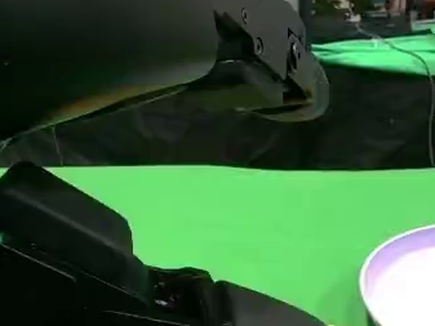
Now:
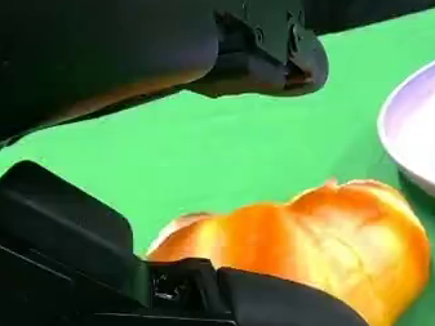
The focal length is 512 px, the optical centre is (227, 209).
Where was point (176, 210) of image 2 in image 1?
hidden
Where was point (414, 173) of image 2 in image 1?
out of view
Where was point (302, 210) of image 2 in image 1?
out of view
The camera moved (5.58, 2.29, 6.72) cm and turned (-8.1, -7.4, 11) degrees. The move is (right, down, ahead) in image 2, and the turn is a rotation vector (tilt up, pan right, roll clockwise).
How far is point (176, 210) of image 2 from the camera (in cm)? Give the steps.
Same point in image 1: hidden, so can't triangulate
Depth ≈ 29.1 cm
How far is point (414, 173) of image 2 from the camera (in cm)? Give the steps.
Same point in image 1: out of view, so can't triangulate
Depth ≈ 20.1 cm
